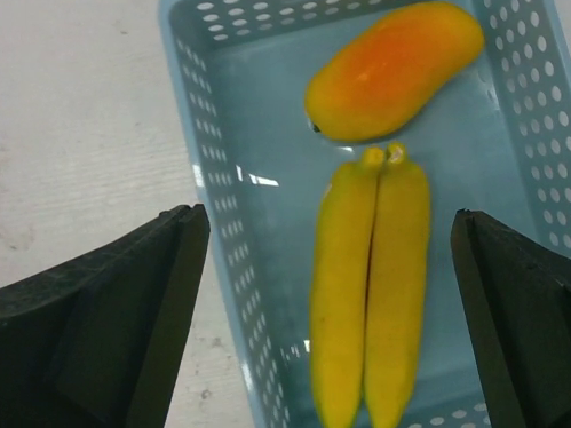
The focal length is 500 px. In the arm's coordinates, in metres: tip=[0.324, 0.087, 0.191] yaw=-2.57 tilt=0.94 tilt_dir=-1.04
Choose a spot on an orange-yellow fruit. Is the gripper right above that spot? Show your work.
Orange-yellow fruit: pixel (394, 86)
Going straight down, the gripper lands at: (315, 199)
Gap right in the picture ≈ 0.045 m
Gap up in the picture ≈ 0.068 m
Picture right, in the arm's axes = (cos(yaw), sin(yaw)) = (cos(-2.57), sin(-2.57)) = (-0.841, -0.541)
Picture up, in the arm's axes = (-sin(yaw), cos(yaw)) = (0.541, -0.841)
Move = gap right × picture right + gap up × picture up = 0.045 × (-0.841, -0.541) + 0.068 × (0.541, -0.841) = (-0.001, -0.082) m
New position = tip + move = (0.324, 0.087) + (-0.001, -0.082) = (0.323, 0.005) m
Distance to move = √((-0.001)² + (-0.082)²) = 0.082 m
Lined up (within 0.02 m)? 0.082 ≥ 0.02, so no
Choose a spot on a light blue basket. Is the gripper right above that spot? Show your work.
Light blue basket: pixel (200, 108)
Going straight down, the gripper lands at: (315, 199)
Gap right in the picture ≈ -0.065 m
Gap up in the picture ≈ 0.052 m
Picture right, in the arm's axes = (cos(yaw), sin(yaw)) = (cos(-2.57), sin(-2.57)) = (-0.841, -0.541)
Picture up, in the arm's axes = (-sin(yaw), cos(yaw)) = (0.541, -0.841)
Move = gap right × picture right + gap up × picture up = -0.065 × (-0.841, -0.541) + 0.052 × (0.541, -0.841) = (0.083, -0.009) m
New position = tip + move = (0.324, 0.087) + (0.083, -0.009) = (0.407, 0.078) m
Distance to move = √(0.083² + (-0.009)²) = 0.083 m
Lined up (within 0.02 m)? 0.083 ≥ 0.02, so no
